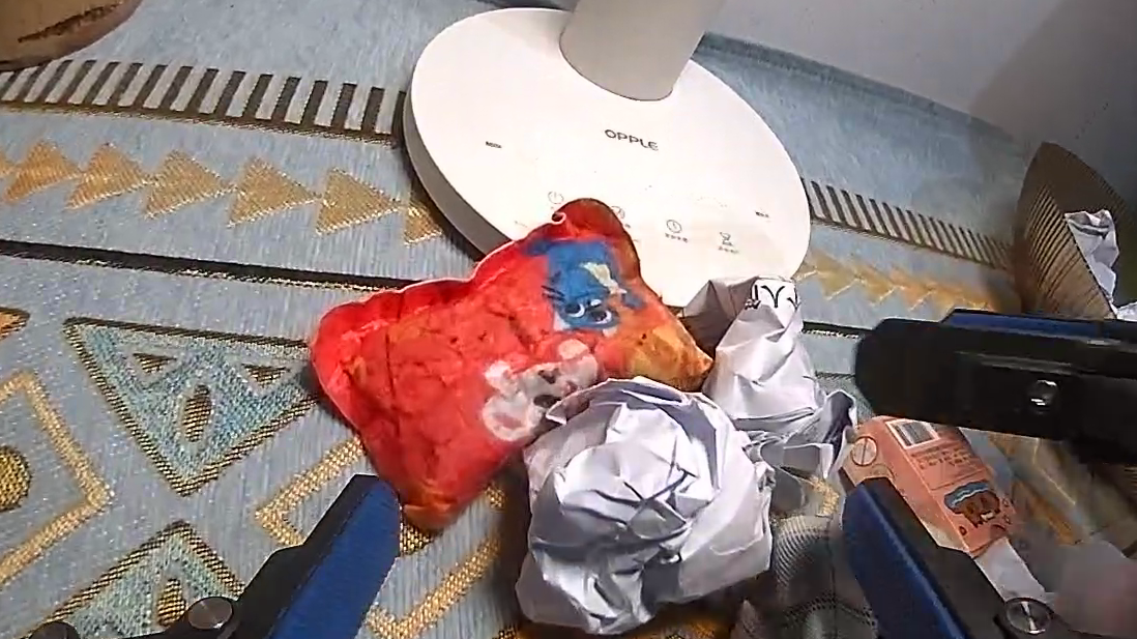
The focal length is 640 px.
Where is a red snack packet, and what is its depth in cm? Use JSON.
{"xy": [447, 373], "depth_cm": 13.3}
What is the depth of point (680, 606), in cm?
14.6
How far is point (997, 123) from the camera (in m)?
0.387
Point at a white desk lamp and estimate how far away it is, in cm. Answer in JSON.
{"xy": [528, 112], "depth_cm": 20.5}
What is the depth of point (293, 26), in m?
0.207
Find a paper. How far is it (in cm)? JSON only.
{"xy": [649, 495], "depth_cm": 10.3}
